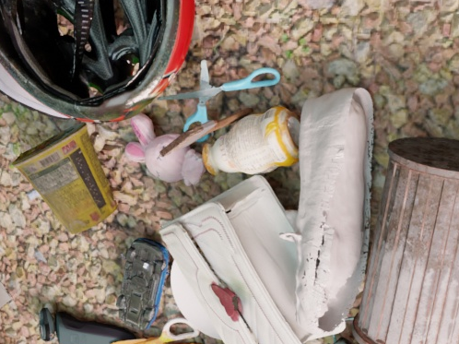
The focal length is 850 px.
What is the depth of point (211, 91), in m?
0.88
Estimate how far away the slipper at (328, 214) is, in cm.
84.7
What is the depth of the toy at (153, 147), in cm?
95.8
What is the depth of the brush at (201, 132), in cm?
86.2
